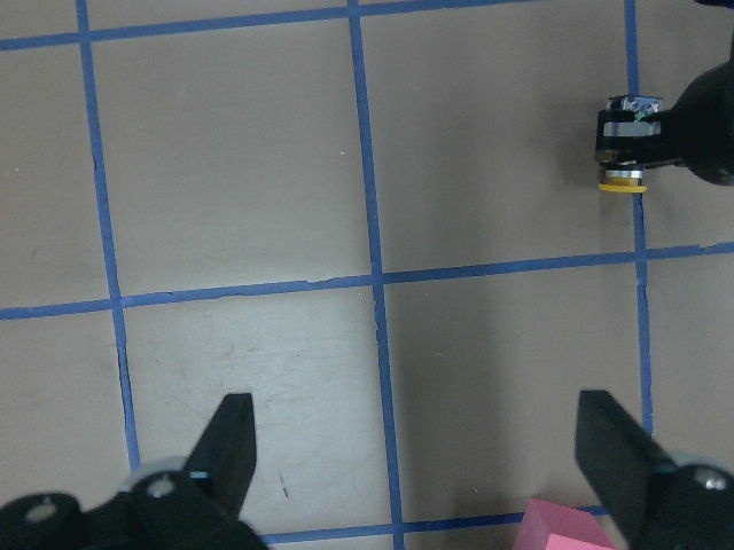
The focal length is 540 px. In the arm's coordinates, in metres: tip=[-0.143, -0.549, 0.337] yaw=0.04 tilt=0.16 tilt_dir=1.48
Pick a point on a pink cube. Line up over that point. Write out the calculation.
Pink cube: pixel (552, 526)
Where the gripper would land: (390, 295)
Gap right in the picture: about 0.139 m
Gap up in the picture: about -0.199 m
Picture right, in the arm's axes = (cos(yaw), sin(yaw)) = (cos(0.04), sin(0.04)) = (0.999, 0.040)
Picture up, in the arm's axes = (-sin(yaw), cos(yaw)) = (-0.040, 0.999)
Move = gap right * picture right + gap up * picture up = 0.139 * (0.999, 0.040) + (-0.199) * (-0.040, 0.999) = (0.147, -0.193) m
Target = tip + move = (-0.143, -0.549) + (0.147, -0.193) = (0.004, -0.742) m
Length of the move = sqrt(0.147^2 + (-0.193)^2) = 0.243 m
Lined up before moving (within 0.02 m)? 0.243 >= 0.02, so no
